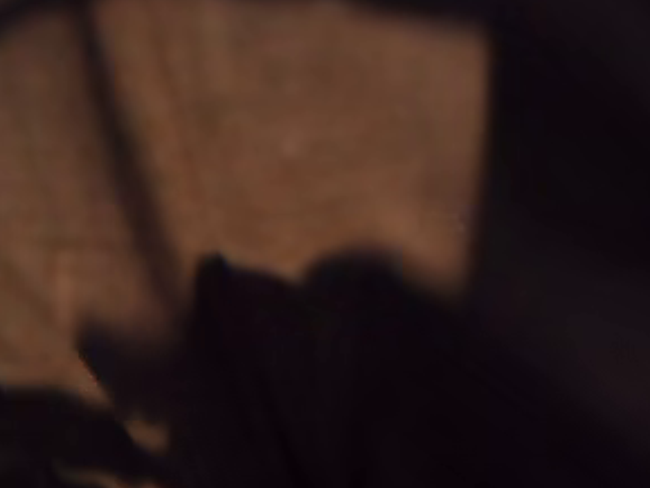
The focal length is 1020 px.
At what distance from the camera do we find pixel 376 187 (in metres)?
0.117

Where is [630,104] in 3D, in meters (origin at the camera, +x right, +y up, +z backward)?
(0.031, 0.014, -0.106)

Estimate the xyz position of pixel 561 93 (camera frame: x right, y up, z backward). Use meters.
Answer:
(0.024, 0.015, -0.108)

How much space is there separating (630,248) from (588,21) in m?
0.024

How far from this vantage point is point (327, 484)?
0.417 ft

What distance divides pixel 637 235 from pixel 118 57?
0.063 meters

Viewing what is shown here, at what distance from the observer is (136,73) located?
4.88 inches

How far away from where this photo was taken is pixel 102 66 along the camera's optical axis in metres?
0.126

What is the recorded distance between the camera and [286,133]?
0.390 feet

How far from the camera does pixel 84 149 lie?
0.130 meters

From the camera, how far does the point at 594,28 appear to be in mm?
106

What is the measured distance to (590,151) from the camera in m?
0.108
